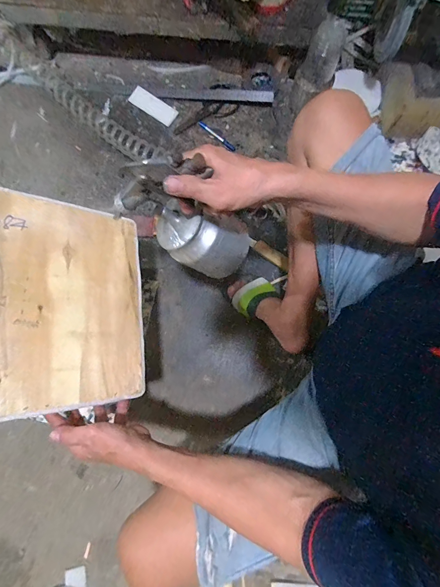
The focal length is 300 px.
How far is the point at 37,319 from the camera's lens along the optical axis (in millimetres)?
414

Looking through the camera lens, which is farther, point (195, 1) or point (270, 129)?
point (270, 129)

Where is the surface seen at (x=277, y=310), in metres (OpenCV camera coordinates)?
(0.120, 0.036, 0.635)

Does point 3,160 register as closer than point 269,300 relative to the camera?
No

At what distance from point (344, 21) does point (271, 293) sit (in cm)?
86.4

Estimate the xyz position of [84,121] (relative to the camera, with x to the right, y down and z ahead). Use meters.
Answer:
(-0.380, -0.483, 0.852)

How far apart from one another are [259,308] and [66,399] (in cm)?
40.7

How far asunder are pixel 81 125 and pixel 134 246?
0.555 metres

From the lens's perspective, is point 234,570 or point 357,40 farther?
point 357,40

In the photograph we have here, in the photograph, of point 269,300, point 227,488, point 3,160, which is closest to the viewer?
point 227,488

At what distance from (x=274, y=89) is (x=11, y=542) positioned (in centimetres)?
133.6

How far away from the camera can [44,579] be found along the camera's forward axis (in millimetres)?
648

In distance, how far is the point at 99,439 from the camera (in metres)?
0.390

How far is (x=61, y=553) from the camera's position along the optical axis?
66.0cm

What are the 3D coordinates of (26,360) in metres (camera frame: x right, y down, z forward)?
(-0.251, 0.087, 0.394)

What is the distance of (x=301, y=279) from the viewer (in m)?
0.584

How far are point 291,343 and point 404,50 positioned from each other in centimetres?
77.0

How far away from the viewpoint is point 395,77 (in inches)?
32.29

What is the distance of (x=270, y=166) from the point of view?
317 millimetres

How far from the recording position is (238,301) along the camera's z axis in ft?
2.431

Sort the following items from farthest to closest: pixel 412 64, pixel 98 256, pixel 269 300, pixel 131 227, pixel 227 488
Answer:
pixel 412 64 → pixel 269 300 → pixel 131 227 → pixel 98 256 → pixel 227 488

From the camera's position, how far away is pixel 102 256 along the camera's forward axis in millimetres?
496

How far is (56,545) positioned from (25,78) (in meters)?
1.220
